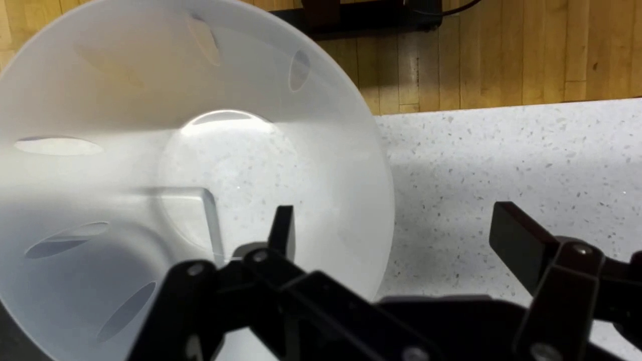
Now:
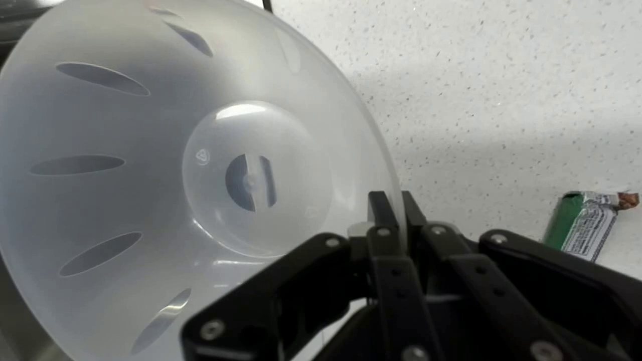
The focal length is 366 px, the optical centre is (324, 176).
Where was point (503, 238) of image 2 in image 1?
on the gripper
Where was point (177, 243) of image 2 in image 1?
out of view
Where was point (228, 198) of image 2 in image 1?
out of view
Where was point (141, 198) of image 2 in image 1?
out of view
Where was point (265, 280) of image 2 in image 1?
on the gripper
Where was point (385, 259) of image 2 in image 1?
on the gripper
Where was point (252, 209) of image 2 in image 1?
out of view
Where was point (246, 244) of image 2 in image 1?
out of view
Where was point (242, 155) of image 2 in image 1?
out of view
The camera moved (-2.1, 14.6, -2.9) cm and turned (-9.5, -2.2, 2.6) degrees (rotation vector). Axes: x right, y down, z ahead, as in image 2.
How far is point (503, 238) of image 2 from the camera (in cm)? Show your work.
Same point in image 1: it moves with the camera, so can't triangulate
Depth ≈ 11.7 cm
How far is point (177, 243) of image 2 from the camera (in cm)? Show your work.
Same point in image 1: out of view, so can't triangulate
Depth ≈ 23.8 cm
